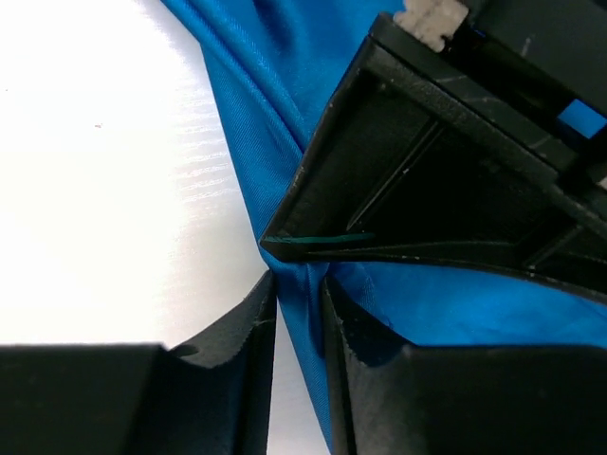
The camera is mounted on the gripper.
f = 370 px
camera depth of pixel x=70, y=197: 126 mm.
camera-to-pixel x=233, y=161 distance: 135 mm.
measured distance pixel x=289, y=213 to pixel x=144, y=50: 72 mm.
